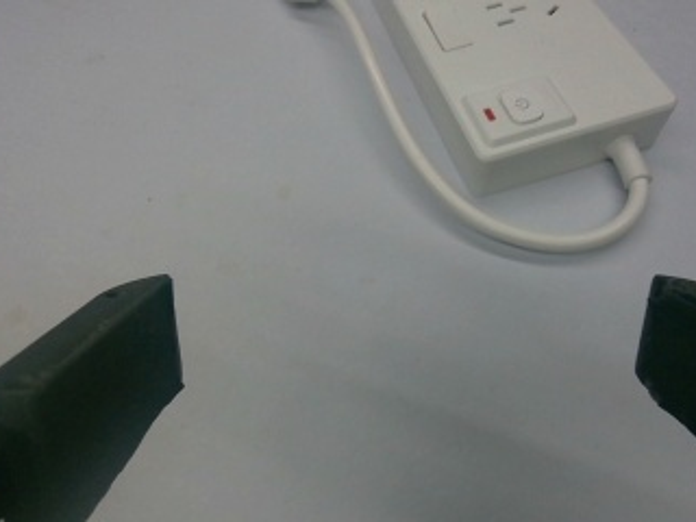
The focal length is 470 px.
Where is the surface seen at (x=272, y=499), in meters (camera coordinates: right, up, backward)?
(-0.024, -0.077, -0.152)

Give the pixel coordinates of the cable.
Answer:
[468, 205]

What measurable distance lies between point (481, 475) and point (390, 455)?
0.030 metres

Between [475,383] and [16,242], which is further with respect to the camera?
[16,242]

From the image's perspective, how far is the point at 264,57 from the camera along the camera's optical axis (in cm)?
25.6

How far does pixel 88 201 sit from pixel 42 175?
0.033m

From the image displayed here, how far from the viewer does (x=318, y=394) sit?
167 mm

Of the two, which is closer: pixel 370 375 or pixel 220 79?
pixel 370 375

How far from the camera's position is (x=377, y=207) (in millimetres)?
202

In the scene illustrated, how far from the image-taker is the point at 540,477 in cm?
14.7

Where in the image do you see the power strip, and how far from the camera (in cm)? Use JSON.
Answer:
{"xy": [542, 75], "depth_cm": 19.4}

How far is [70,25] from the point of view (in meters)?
0.289

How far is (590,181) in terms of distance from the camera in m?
0.196

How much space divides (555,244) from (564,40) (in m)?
0.096

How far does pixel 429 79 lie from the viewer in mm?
209

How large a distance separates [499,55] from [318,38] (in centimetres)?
10.5

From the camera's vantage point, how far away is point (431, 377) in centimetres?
16.6

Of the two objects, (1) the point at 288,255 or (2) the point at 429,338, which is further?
(1) the point at 288,255

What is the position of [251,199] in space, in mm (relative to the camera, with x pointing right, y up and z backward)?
(-43, 28, -211)
